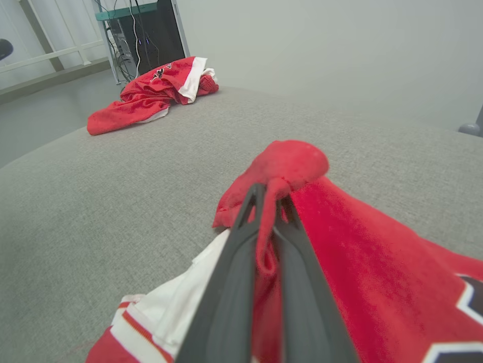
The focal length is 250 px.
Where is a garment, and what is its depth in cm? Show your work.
Position in the image: (180, 81)
Edge pixels: (87, 126), (210, 68)
Apparent size = √((210 - 87)² + (126 - 68)²) = 136 px
Real size ≈ 23.7 cm
Depth = focal length · real size / apparent size = 250 · 23.7 / 136 = 43.6 cm
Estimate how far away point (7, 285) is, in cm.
19.4
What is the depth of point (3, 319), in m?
0.171
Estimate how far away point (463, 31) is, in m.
0.467
